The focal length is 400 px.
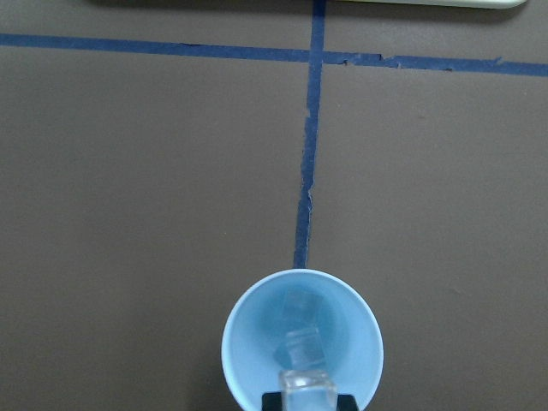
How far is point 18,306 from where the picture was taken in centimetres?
27.9

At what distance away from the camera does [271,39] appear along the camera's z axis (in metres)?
0.300

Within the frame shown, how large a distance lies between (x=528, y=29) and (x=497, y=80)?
48mm

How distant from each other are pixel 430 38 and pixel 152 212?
0.793 ft

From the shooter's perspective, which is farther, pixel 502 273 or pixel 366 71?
pixel 366 71

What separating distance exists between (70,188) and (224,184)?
11.3 cm

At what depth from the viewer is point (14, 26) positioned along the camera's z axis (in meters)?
0.310

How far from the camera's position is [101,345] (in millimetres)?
274

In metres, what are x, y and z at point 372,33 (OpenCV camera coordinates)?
(0.073, -0.128, 0.297)

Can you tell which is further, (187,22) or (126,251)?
(187,22)

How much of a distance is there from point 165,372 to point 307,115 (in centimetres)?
20.6

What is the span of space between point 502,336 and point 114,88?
32.7 centimetres

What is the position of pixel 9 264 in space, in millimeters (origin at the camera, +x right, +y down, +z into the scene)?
(-191, 43, 284)

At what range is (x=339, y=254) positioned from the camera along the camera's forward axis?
0.276 meters

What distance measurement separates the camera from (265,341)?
0.256 metres

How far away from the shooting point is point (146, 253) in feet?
0.923

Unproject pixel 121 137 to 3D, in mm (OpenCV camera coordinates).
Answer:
(-114, -50, 294)

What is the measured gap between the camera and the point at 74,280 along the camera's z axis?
281mm

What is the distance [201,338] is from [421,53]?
26.0 centimetres

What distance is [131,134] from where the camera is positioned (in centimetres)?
29.4

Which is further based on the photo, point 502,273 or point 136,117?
point 136,117
